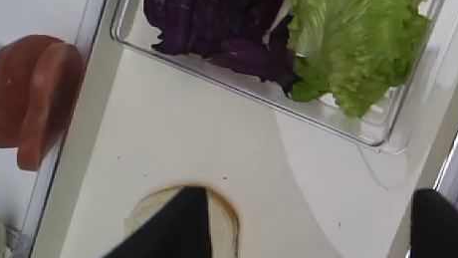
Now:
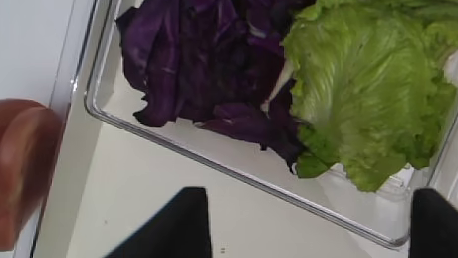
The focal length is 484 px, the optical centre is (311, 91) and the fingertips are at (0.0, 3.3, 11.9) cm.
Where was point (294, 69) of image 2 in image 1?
[291, 5]
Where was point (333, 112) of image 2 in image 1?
[324, 43]
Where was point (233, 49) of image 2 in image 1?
out of view
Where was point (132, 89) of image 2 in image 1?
[150, 26]
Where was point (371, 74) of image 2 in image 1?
[357, 6]
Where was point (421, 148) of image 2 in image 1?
[398, 69]
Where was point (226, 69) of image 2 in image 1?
[233, 7]
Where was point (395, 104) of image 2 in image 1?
[377, 33]
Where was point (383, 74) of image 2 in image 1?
[367, 5]
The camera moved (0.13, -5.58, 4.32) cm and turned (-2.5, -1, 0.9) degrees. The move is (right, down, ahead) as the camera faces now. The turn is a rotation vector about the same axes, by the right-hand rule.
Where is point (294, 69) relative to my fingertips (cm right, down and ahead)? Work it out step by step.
Same point in image 1: (291, 5)
Lens distortion: small
Corrected for the turn = (291, 5) rotated by (2.5, 1, -0.9) degrees = (298, -17)
Disparity in y = -17 - 69 = -86 px
Pixels from centre = -17 - 91 = -108 px
Depth = (focal length * move down - pixels from centre * move ahead) / disparity = (484 * (-5.58) - (-108) * 4.32) / (-86) = (-2700.72 - (-466.56)) / (-86) = -2234.16 / (-86) = 26.0 cm
Right of the camera = (x - centre x) * depth / focal length = (294 - 311) * 26.0 / 484 = -0.9 cm
Down from the camera = (y - centre y) * depth / focal length = (69 - 91) * 26.0 / 484 = -1.2 cm
Offset = (right, down, depth) - fingertips = (-0.9, -1.2, 26.0) - (0.0, 3.3, 11.9) = (-0.9, -4.5, 14.1) cm
Between the fingers? no
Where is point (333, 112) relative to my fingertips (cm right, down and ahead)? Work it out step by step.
Same point in image 1: (324, 43)
Lens distortion: small
Corrected for the turn = (324, 43) rotated by (2.5, 1, -0.9) degrees = (332, 21)
Disparity in y = 21 - 112 = -91 px
Pixels from centre = 21 - 91 = -70 px
Depth = (focal length * move down - pixels from centre * move ahead) / disparity = (484 * (-5.58) - (-70) * 4.32) / (-91) = (-2700.72 - (-302.4)) / (-91) = -2398.32 / (-91) = 26.4 cm
Right of the camera = (x - centre x) * depth / focal length = (333 - 311) * 26.4 / 484 = 1.2 cm
Down from the camera = (y - centre y) * depth / focal length = (112 - 91) * 26.4 / 484 = 1.1 cm
Offset = (right, down, depth) - fingertips = (1.2, 1.1, 26.4) - (0.0, 3.3, 11.9) = (1.2, -2.2, 14.5) cm
Between the fingers? no
